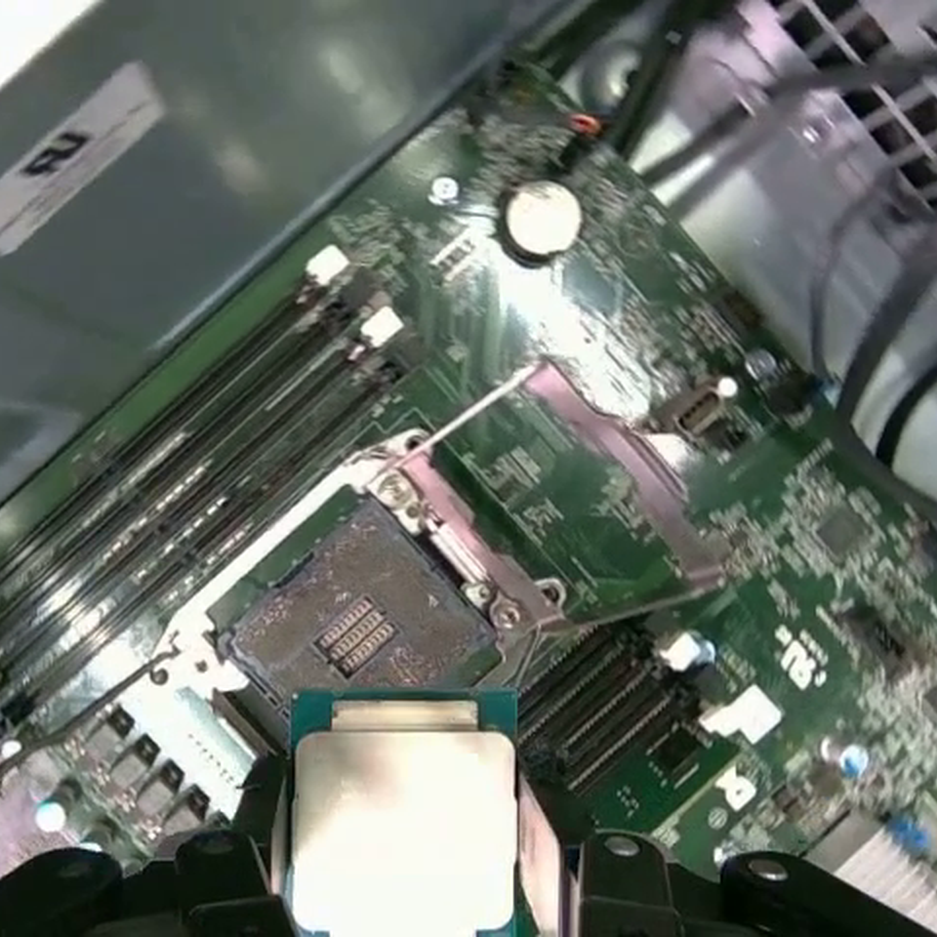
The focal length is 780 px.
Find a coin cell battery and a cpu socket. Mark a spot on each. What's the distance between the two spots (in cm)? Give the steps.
Coin cell battery: pixel (541, 215), depth ≈ 20.7 cm
Cpu socket: pixel (352, 623), depth ≈ 21.3 cm
Offset across the image ≈ 12.1 cm
Depth offset = 21.3 − 20.7 = 0.6 cm
Straight-line distance = √(offset across the image² + depth offset²) = √(12.1² + 0.6²) = 12.1 cm
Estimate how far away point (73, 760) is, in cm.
21.2
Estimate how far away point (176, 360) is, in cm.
20.9
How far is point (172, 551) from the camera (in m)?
0.210
